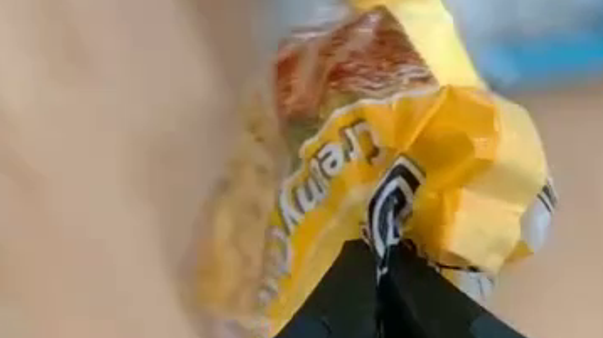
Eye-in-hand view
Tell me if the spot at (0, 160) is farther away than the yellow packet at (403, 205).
Yes
